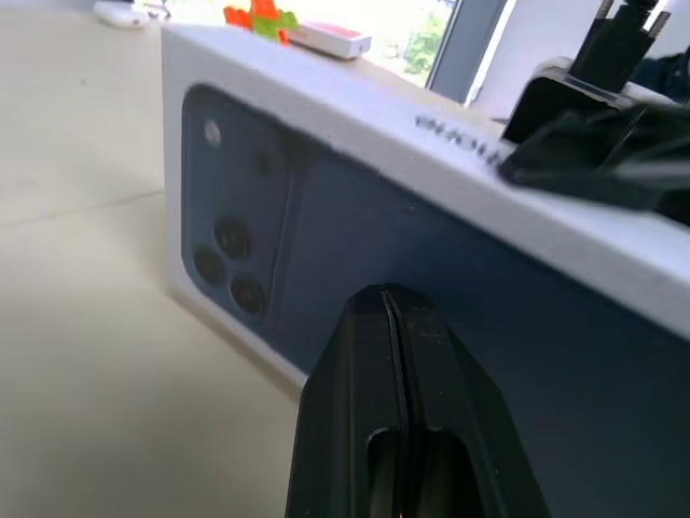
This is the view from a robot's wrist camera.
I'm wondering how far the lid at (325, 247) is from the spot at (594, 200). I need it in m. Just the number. 0.061
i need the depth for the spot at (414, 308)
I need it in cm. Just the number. 7.9
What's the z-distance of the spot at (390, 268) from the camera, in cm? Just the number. 9.8
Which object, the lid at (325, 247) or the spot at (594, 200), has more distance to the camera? lid at (325, 247)
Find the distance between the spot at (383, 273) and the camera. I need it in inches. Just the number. 3.9
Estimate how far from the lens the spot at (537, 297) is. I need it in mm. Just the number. 83
